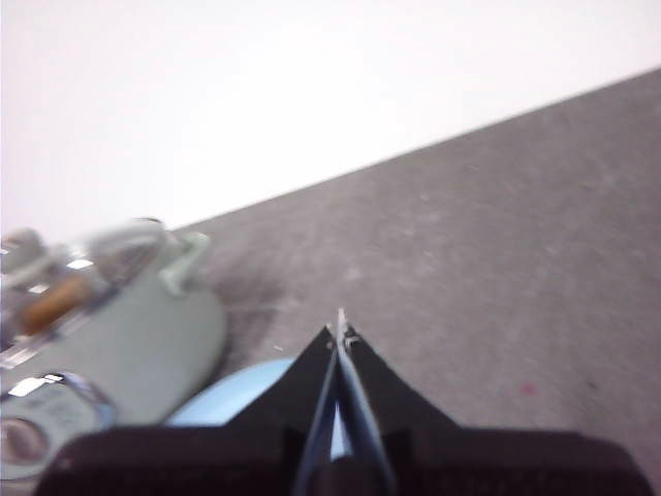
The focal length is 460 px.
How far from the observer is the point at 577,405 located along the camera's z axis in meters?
0.276

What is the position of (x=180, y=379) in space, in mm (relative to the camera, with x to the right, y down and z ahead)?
(-134, 113, 395)

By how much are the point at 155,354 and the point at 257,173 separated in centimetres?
50.9

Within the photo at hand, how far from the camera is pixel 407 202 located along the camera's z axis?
1.996ft

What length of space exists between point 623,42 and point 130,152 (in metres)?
0.804

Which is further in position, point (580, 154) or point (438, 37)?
point (438, 37)

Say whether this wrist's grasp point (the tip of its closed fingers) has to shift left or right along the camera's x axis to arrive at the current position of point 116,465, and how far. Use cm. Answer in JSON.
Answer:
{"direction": "left", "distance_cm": 2.4}

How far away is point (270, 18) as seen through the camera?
687 millimetres

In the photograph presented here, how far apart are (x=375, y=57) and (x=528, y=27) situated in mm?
208

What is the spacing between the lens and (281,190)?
0.849 meters

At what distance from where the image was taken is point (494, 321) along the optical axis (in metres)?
0.362

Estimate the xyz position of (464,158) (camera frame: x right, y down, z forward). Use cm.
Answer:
(17.6, -12.3, 65.2)

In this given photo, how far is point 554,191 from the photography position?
1.592 ft

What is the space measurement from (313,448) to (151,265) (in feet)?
1.124

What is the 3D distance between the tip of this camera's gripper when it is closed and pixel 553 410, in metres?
0.208

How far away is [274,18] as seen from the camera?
2.249ft

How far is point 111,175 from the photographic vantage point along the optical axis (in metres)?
0.902

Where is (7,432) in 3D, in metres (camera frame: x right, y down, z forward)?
(-0.236, 0.133, 0.331)

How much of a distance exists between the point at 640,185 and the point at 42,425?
533mm

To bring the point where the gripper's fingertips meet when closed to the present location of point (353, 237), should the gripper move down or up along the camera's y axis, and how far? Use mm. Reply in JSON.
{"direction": "up", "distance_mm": 38}

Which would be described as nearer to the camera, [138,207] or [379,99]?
[379,99]

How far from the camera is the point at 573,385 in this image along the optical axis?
288 mm

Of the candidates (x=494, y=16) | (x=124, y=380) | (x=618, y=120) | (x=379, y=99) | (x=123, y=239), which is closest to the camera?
(x=124, y=380)

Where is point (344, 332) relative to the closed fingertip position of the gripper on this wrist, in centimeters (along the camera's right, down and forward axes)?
(0.2, -0.2, -0.2)

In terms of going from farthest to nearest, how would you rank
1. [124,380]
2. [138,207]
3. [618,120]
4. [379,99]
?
[138,207]
[379,99]
[618,120]
[124,380]

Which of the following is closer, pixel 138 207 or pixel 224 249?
pixel 224 249

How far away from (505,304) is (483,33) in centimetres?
43.2
